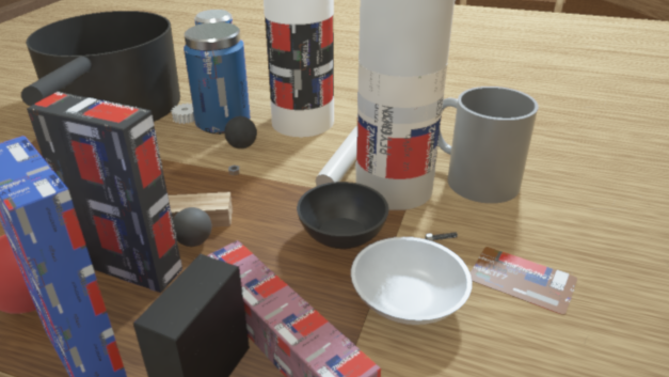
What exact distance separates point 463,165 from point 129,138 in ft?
1.175

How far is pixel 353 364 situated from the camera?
1.280 feet

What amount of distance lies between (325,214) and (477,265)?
16.0 cm

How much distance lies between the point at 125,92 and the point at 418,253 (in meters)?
0.462

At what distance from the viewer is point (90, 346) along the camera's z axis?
1.282 feet

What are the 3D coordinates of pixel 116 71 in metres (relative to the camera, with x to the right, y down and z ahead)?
(-0.288, -0.155, 0.718)

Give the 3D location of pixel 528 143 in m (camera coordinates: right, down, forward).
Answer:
(0.205, -0.048, 0.601)

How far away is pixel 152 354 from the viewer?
368mm

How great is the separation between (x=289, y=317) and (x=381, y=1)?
0.283m

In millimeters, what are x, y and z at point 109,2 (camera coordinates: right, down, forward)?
(-544, -449, 1305)

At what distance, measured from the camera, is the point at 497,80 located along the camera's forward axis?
90.2 cm

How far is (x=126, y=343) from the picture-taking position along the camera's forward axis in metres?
0.457

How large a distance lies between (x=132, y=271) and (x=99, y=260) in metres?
0.039

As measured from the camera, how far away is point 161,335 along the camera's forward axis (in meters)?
0.350

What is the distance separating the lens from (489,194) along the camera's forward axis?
0.619m

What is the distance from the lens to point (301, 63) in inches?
27.25

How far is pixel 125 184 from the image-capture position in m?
0.440
